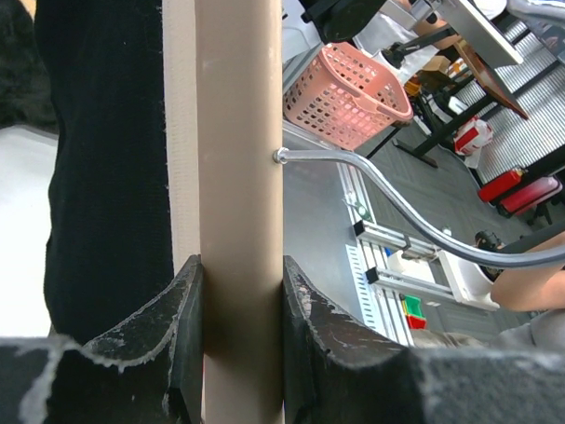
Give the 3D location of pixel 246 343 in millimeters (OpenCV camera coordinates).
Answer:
(-11, 39, 119)

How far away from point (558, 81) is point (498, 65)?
12.411 feet

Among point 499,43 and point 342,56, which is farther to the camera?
point 342,56

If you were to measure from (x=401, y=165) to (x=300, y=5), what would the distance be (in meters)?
3.12

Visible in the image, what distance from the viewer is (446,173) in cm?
397.0

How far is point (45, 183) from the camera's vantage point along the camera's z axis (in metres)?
0.51

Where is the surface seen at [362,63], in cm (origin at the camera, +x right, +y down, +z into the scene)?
(20.6, -38.8, 106.7)

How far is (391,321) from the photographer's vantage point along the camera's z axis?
2.599ft

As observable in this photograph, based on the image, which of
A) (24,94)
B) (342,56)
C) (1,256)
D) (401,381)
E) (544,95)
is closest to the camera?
(401,381)

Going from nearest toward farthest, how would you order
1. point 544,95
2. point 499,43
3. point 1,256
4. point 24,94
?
point 1,256
point 24,94
point 499,43
point 544,95

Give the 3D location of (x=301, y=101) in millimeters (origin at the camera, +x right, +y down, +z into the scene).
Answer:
(40, -254, 925)

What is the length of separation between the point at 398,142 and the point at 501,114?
4.757 ft

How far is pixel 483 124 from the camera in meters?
4.25

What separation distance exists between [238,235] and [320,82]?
81.7 cm

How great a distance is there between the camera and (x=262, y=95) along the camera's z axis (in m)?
0.11

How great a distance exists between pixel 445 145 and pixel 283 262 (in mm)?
4634

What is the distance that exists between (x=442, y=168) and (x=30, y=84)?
3.98 meters

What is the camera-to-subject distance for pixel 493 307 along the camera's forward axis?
0.98 m

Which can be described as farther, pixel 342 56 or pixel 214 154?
pixel 342 56

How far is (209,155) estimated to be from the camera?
0.369ft

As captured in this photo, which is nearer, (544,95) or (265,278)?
(265,278)

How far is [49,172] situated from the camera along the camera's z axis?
0.52m

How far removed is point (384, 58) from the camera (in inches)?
55.74
